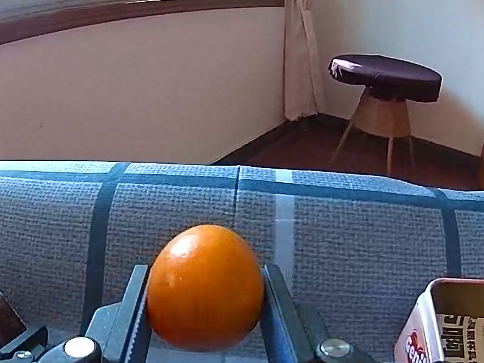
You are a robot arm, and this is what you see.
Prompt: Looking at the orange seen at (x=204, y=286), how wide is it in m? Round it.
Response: ~0.03 metres

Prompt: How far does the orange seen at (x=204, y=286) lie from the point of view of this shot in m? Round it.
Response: ~0.09 metres

